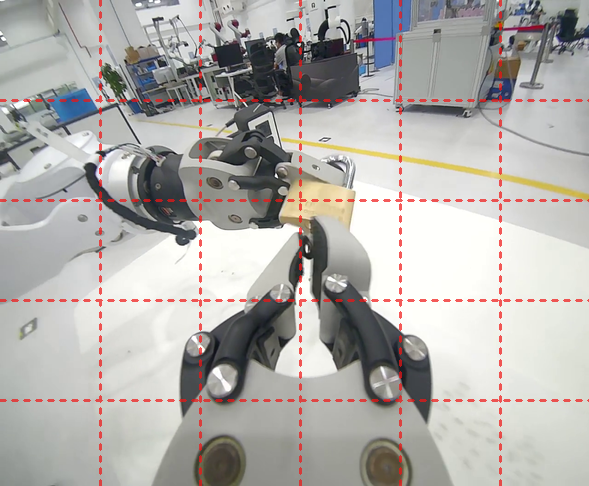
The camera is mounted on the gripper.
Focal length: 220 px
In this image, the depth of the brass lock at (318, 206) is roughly 5.8 inches.
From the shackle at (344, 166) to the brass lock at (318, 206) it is 1.9 inches.
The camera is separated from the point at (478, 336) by 9.5 inches.
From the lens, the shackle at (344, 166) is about 6.8 inches away.
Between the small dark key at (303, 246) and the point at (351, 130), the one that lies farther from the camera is the point at (351, 130).
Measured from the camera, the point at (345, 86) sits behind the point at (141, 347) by 124.5 inches.
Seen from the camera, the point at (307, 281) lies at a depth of 13.6 inches.
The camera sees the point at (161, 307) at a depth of 14.3 inches.
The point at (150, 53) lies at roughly 160.2 inches from the camera.
